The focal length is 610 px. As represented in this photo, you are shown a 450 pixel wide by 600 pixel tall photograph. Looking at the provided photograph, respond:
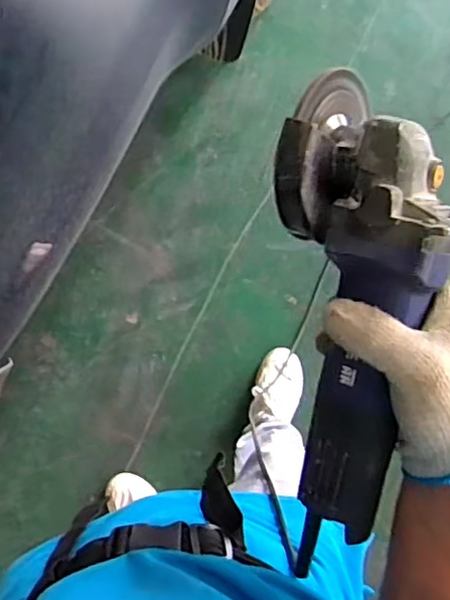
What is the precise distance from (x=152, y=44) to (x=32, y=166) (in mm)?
259

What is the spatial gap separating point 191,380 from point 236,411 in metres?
0.127

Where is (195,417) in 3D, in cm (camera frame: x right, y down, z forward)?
(-6.8, 28.0, 145.3)

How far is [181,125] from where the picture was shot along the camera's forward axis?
1.431m

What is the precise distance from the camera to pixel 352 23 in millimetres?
1502

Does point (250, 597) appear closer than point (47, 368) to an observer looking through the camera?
Yes

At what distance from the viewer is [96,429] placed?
1.349 meters

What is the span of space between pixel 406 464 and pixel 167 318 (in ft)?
3.606

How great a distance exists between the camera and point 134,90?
2.502 ft

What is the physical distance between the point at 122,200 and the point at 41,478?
65.7 cm

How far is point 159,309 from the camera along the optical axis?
1.452 meters

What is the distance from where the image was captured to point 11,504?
1.376 meters

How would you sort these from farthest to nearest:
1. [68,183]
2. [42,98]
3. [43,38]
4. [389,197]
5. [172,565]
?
[68,183] → [42,98] → [43,38] → [172,565] → [389,197]

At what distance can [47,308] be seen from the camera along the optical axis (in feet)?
4.703

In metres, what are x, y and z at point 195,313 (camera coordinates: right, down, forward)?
(-0.066, 0.033, 1.435)

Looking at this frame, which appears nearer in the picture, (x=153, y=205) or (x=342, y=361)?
(x=342, y=361)

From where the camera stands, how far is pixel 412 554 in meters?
0.376

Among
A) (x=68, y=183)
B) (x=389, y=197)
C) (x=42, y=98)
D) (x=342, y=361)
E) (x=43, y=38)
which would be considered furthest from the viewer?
(x=68, y=183)

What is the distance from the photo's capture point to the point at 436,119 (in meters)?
1.507

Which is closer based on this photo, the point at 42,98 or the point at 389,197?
the point at 389,197

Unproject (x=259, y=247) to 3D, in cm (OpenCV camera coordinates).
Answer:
(8.3, -12.4, 144.7)

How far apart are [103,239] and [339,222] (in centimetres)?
115.9

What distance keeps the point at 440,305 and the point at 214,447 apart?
3.830 ft
